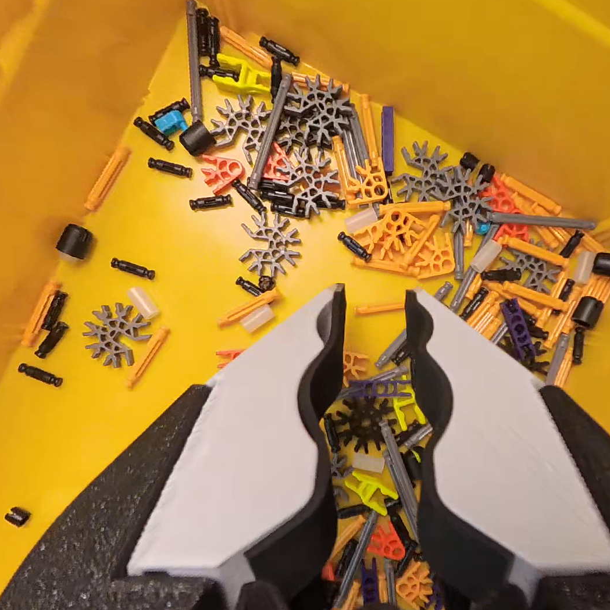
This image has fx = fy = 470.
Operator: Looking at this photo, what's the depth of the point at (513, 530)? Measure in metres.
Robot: 0.061 metres
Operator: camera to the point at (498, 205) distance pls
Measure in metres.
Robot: 0.166 metres
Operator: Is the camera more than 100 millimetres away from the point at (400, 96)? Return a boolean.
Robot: True
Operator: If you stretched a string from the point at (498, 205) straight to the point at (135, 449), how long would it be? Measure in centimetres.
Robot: 14.3 centimetres
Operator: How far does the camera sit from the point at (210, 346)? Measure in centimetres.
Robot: 17.7 centimetres
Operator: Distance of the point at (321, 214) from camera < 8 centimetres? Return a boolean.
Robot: False
